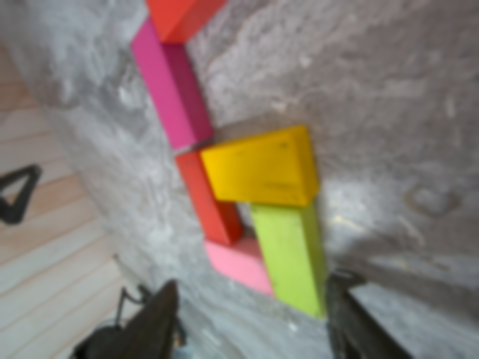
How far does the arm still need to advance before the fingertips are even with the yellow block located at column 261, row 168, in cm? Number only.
2.0
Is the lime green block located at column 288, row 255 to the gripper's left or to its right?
right
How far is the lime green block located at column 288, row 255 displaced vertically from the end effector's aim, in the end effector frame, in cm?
0.9 up
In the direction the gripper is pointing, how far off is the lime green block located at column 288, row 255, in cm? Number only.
1.3
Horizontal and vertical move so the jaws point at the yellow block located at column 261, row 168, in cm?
0.3 right and 5.1 up
